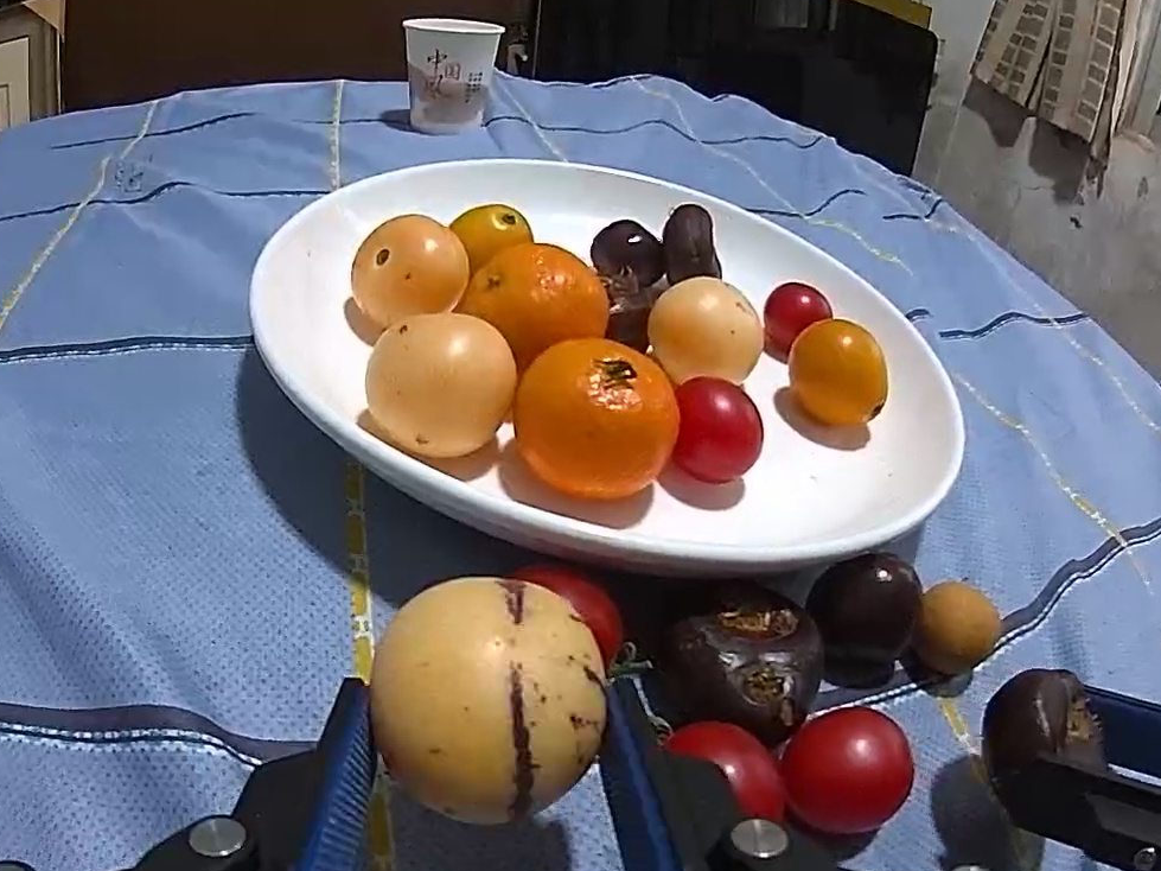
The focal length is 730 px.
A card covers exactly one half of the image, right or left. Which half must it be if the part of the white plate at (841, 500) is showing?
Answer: left
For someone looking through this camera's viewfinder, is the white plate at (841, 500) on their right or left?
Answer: right
